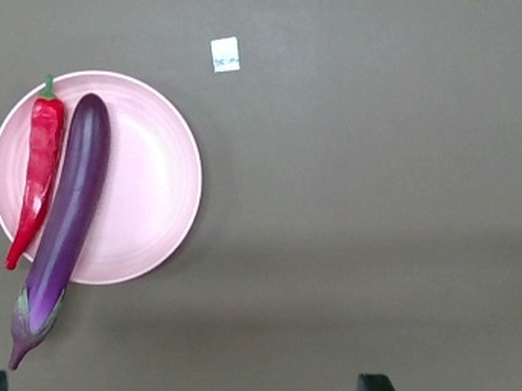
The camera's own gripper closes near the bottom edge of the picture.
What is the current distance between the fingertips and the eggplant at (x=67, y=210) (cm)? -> About 36.8 cm.
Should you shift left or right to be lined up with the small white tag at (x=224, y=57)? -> Easy: right.
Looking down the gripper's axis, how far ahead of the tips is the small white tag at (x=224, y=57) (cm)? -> That'd be 40.6 cm.
